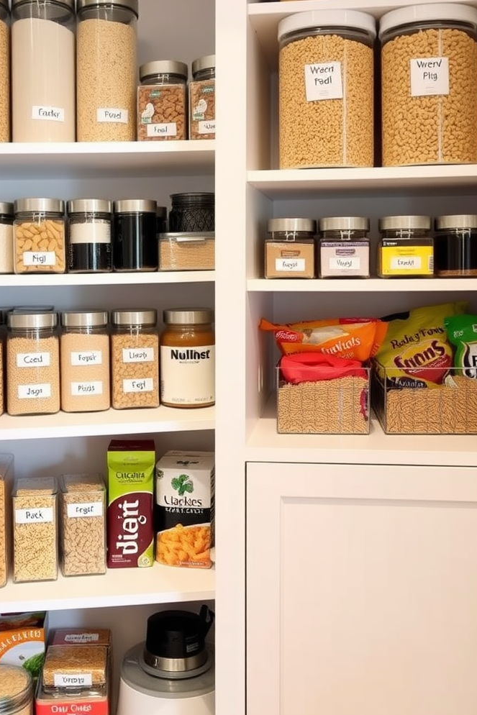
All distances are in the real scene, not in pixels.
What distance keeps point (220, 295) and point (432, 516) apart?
52cm

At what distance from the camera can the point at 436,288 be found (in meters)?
1.25

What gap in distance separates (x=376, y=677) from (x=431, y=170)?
0.88 meters

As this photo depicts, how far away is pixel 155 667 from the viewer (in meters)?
1.51

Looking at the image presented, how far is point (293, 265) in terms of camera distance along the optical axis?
1300 mm

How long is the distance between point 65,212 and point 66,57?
0.29 m

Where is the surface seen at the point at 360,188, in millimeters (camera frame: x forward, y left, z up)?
(1430, -243, 337)

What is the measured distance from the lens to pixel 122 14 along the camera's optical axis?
4.42 ft

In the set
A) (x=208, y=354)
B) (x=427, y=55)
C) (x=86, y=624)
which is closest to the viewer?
(x=427, y=55)

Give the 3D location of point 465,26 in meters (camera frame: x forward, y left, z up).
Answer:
(1.20, -0.38, 0.56)

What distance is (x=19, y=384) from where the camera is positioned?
140 centimetres

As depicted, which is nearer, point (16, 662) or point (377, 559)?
point (377, 559)

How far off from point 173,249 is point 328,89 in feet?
1.37

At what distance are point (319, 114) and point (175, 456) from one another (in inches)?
29.7

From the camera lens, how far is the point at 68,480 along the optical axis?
4.94 ft

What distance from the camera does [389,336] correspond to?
146cm

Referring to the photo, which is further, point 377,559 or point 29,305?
point 29,305

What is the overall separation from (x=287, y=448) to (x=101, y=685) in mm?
661

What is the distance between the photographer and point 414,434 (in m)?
1.33

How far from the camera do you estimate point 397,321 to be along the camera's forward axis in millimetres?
1487

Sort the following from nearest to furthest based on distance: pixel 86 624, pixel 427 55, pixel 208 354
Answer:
pixel 427 55
pixel 208 354
pixel 86 624

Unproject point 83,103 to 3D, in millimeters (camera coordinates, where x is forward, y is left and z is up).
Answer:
(1348, 294, 482)

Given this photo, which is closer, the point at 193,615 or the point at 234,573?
the point at 234,573
